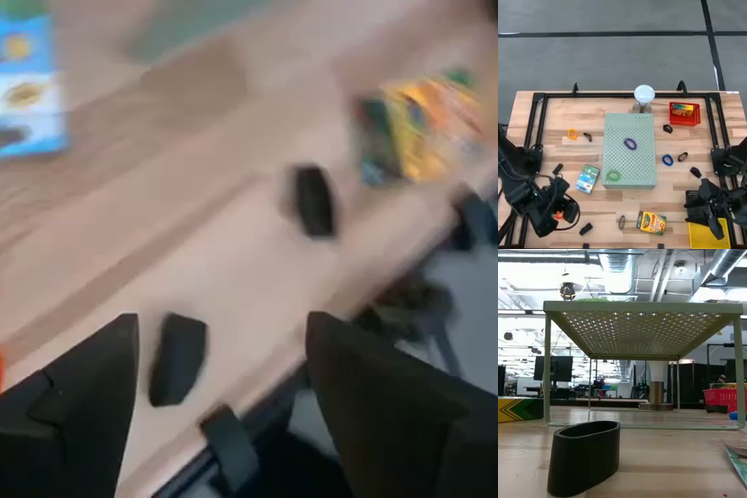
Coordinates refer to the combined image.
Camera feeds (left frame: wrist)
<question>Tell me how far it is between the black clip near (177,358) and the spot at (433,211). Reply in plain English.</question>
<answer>Estimated: 27.8 cm.</answer>
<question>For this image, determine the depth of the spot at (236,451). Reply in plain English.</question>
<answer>Its depth is about 30.9 cm.</answer>
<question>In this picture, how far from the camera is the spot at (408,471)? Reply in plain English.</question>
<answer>Looks like 7.0 cm.</answer>
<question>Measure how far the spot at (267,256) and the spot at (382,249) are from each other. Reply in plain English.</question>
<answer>I get 11.6 cm.</answer>
